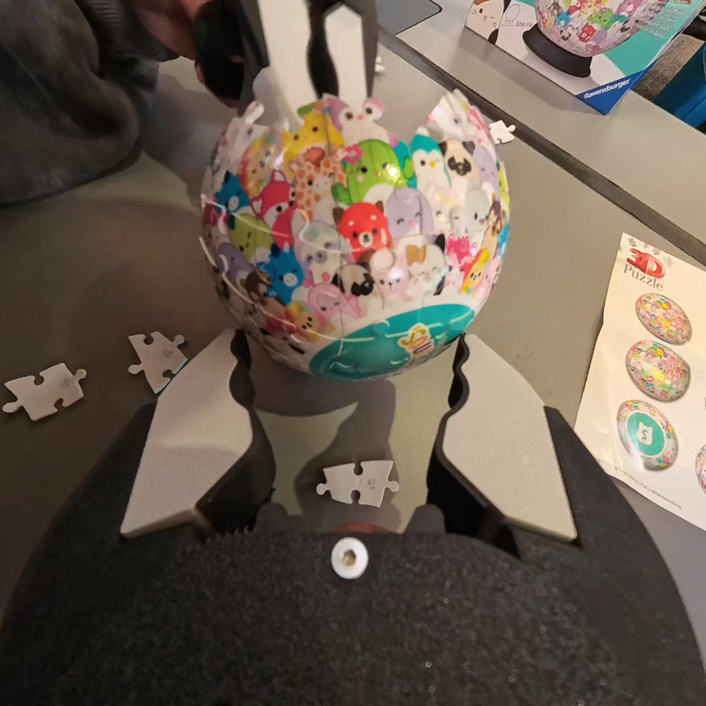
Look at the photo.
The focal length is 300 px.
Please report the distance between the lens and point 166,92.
Roughly 25.8 cm.
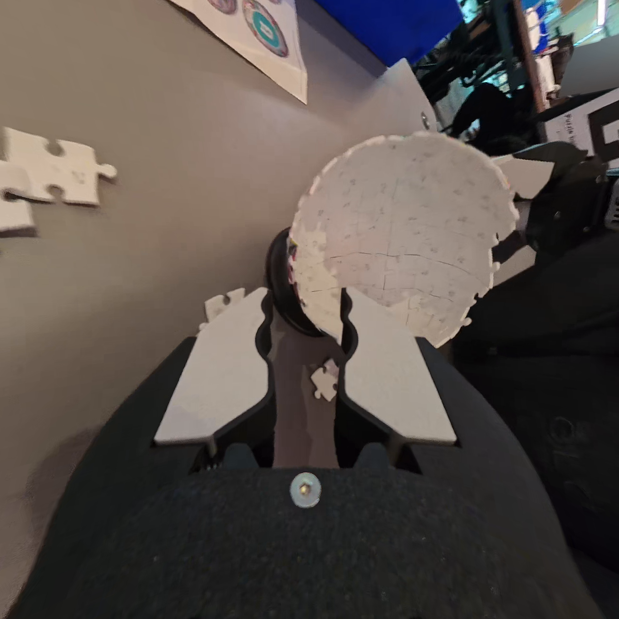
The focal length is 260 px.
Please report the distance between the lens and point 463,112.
Roughly 225.9 cm.
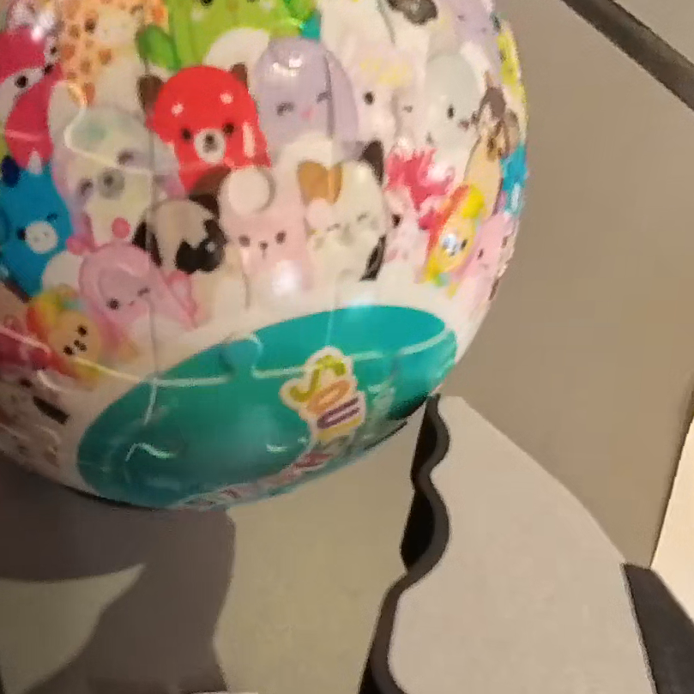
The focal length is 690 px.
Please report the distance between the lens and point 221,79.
Roughly 8.1 cm.
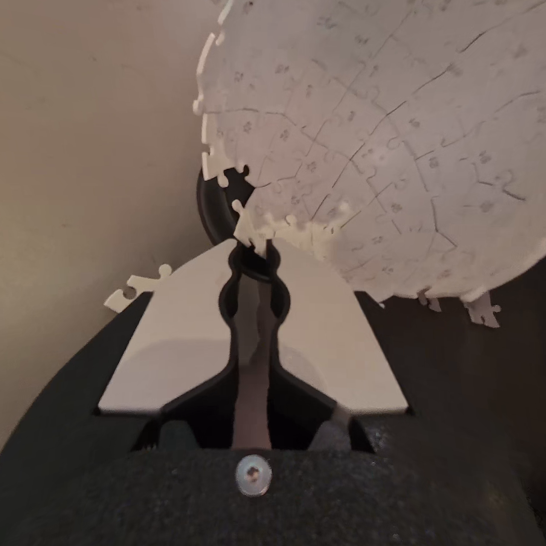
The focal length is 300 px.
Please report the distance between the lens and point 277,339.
Roughly 7.9 cm.
